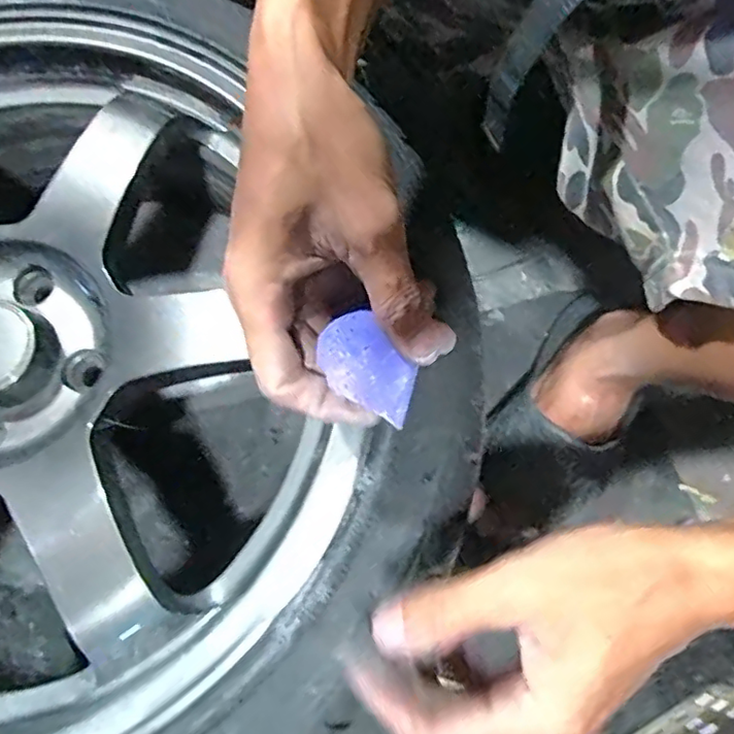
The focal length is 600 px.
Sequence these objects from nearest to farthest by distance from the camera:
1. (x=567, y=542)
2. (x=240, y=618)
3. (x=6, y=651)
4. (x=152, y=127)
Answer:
1. (x=567, y=542)
2. (x=240, y=618)
3. (x=152, y=127)
4. (x=6, y=651)

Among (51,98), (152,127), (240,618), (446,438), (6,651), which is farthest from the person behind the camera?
(6,651)

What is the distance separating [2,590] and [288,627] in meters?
0.34

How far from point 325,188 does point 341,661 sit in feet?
0.77

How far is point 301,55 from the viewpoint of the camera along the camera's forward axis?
225 mm

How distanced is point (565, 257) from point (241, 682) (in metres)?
0.47

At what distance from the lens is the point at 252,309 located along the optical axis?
9.35 inches

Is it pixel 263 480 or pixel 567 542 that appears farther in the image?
pixel 263 480

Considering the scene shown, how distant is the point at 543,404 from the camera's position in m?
0.48

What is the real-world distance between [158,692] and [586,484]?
1.136 ft

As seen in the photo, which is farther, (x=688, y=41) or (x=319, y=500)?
(x=319, y=500)

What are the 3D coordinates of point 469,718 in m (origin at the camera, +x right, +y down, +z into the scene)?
(0.039, 0.132, 0.226)

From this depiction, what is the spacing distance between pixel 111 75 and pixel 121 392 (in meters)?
0.23

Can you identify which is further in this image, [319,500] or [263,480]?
[263,480]

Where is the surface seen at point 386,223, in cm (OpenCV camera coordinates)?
(0.7, -5.4, 22.8)

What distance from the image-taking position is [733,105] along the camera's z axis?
235 mm

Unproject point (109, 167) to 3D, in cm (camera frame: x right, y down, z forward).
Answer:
(-16.4, -12.7, 38.3)

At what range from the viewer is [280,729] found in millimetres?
304

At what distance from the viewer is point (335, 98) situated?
22.4 cm

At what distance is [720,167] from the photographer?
25.6 centimetres

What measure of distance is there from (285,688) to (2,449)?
215mm

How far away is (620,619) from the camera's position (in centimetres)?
22.0

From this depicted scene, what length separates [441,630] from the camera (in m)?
0.24
